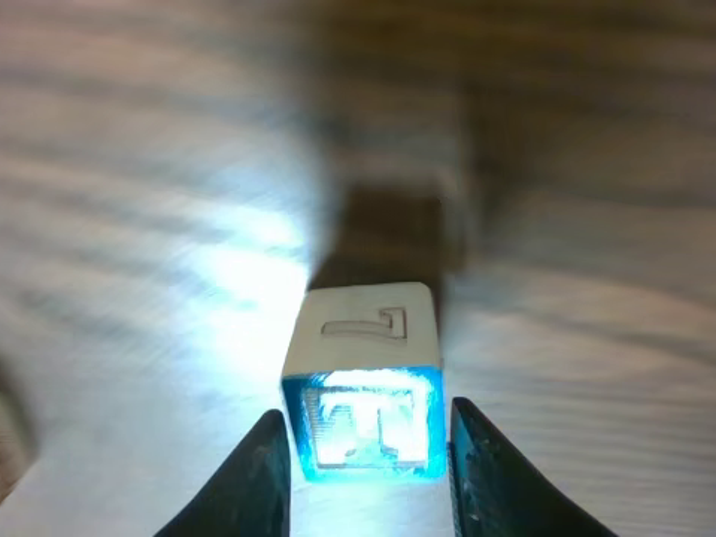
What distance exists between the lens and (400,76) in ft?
0.305

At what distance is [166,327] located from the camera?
0.403 feet

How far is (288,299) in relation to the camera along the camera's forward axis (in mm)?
117

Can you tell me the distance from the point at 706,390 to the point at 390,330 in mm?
90

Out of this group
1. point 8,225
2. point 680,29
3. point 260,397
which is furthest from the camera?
point 260,397

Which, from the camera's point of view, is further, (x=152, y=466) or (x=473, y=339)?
(x=152, y=466)

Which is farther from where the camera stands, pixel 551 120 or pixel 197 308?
pixel 197 308

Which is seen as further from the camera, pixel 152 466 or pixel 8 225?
pixel 152 466

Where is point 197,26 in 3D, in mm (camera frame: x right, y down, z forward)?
(-30, -46, 90)

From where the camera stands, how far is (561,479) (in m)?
0.143

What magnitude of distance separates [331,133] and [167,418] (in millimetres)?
95

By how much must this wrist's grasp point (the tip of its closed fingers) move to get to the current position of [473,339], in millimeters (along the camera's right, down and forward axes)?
(30, -17, 26)

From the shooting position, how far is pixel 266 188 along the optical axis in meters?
0.104

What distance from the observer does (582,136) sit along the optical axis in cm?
9.7

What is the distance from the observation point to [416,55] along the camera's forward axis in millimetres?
91

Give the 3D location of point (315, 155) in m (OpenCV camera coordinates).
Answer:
(-0.009, -0.023, 0.101)

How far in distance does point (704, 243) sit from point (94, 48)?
133 mm

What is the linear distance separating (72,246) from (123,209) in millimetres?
17

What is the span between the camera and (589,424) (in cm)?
13.2

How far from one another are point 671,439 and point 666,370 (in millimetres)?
25

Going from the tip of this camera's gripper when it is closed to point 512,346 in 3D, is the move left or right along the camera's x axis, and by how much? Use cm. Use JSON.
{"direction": "right", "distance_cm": 3.9}

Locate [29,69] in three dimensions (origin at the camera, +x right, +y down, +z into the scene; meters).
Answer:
(-0.065, -0.040, 0.095)

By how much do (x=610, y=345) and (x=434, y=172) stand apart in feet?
0.208

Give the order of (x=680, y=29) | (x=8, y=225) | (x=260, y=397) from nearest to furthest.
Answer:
(x=680, y=29), (x=8, y=225), (x=260, y=397)

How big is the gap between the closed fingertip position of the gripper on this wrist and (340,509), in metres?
0.072

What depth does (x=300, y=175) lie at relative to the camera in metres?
0.103

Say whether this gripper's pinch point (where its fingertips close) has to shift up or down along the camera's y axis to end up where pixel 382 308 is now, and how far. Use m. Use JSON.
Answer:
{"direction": "up", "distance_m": 0.026}
